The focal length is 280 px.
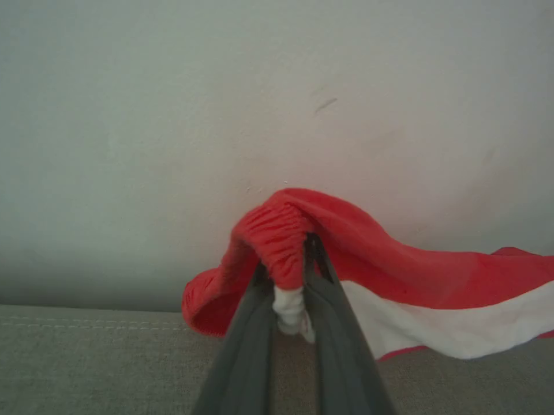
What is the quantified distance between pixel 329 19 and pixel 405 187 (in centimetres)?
14.2

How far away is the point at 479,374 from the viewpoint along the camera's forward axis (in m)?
0.21

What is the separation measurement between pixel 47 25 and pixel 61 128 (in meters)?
0.06

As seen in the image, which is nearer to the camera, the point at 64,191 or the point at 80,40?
the point at 80,40

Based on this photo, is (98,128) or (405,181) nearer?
(98,128)

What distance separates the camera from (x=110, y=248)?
0.847 ft

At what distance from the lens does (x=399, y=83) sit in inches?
6.61

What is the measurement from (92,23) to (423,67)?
0.579 ft

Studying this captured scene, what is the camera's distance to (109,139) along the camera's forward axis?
0.19 metres

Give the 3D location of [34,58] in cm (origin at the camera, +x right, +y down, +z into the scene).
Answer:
(-12.4, -7.6, 15.3)

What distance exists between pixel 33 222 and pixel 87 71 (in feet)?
0.47

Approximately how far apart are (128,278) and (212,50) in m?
0.23

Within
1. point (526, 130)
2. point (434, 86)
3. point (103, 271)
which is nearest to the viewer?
point (434, 86)

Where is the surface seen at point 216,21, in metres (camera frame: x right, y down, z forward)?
(-0.030, -0.092, 0.144)

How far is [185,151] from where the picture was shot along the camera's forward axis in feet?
0.64

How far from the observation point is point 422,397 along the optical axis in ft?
0.60

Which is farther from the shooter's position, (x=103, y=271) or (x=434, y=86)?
(x=103, y=271)

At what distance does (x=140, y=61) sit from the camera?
15.6cm

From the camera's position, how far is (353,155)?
0.20m

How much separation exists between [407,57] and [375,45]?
21 millimetres

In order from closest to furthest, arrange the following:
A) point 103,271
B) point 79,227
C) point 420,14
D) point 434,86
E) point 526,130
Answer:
1. point 420,14
2. point 434,86
3. point 526,130
4. point 79,227
5. point 103,271

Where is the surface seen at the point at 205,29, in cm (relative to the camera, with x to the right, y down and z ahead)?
(-3.5, -8.9, 14.6)

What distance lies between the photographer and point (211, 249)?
0.882 ft
